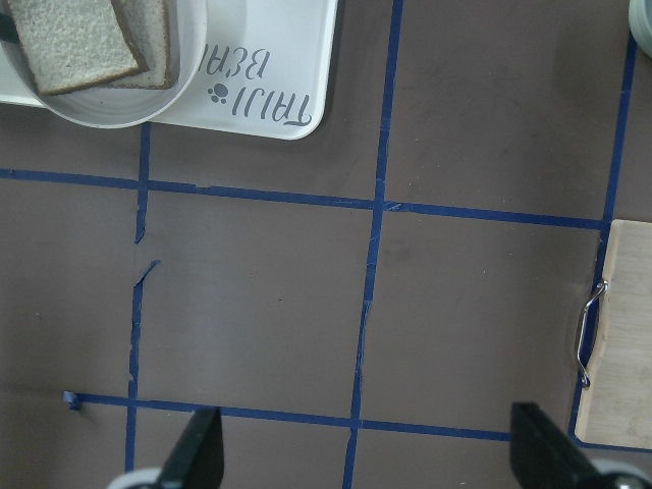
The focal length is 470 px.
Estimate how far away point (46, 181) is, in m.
0.488
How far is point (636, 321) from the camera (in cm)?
48.4
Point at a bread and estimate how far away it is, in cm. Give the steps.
Position in the image: (77, 45)
Edge pixels: (25, 52), (125, 19)
Size in the image = sqrt((125 - 25)^2 + (52 - 19)^2) = 105 px
Actual size ≈ 9.9 cm
Depth = focal length * actual size / size in the image = 470 * 9.9 / 105 = 44.3 cm
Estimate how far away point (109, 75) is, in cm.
44.2
